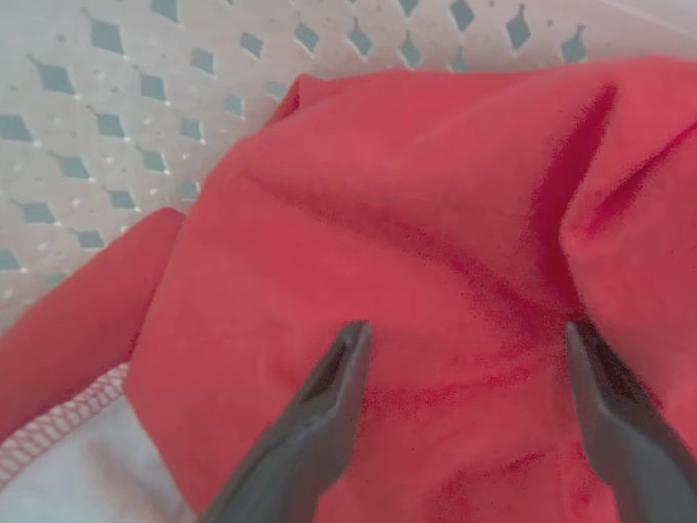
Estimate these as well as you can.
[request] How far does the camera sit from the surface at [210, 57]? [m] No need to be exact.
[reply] 0.13
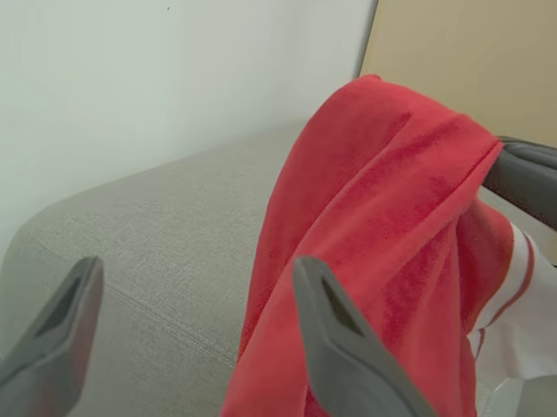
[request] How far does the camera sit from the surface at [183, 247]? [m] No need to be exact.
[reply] 0.49
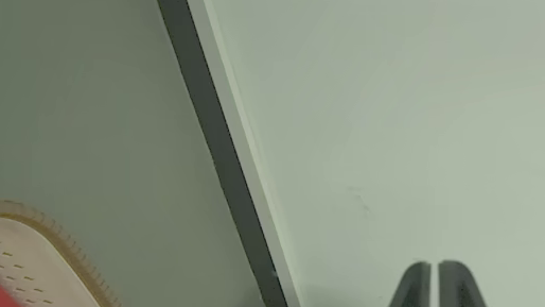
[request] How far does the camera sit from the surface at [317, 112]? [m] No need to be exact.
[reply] 0.67
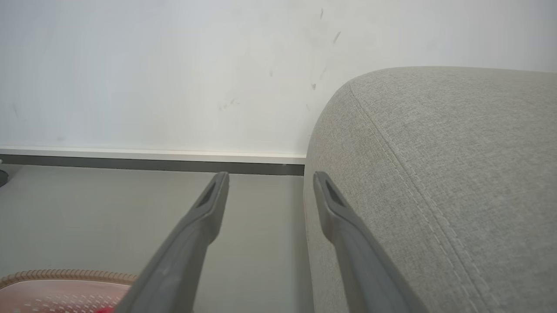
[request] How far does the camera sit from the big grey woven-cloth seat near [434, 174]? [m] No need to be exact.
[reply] 0.13
